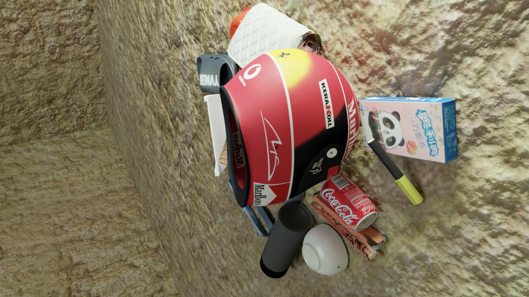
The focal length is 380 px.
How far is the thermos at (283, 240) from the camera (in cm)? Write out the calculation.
Edge pixels: (302, 203), (266, 275)
Actual span parallel to the image plane ≈ 20.4 cm
Apparent span = sqrt((302 - 266)^2 + (275 - 203)^2) = 80 px
Distance from the camera = focal length * actual span / apparent span = 380 * 20.4 / 80 = 96.9 cm
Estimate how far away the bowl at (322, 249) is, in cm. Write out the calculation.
Edge pixels: (324, 223), (324, 275)
Actual span parallel to the image plane ≈ 11.6 cm
Apparent span = 275 - 223 = 52 px
Distance from the camera = focal length * actual span / apparent span = 380 * 11.6 / 52 = 84.8 cm
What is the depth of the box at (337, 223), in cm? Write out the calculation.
Edge pixels: (312, 196), (379, 253)
Actual span parallel to the image plane ≈ 17.5 cm
Apparent span = sqrt((379 - 312)^2 + (253 - 196)^2) = 88 px
Distance from the camera = focal length * actual span / apparent span = 380 * 17.5 / 88 = 75.6 cm
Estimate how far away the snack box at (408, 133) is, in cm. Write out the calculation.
Edge pixels: (361, 127), (456, 129)
Actual span parallel to the image plane ≈ 14.5 cm
Apparent span = sqrt((456 - 361)^2 + (129 - 127)^2) = 95 px
Distance from the camera = focal length * actual span / apparent span = 380 * 14.5 / 95 = 58.0 cm
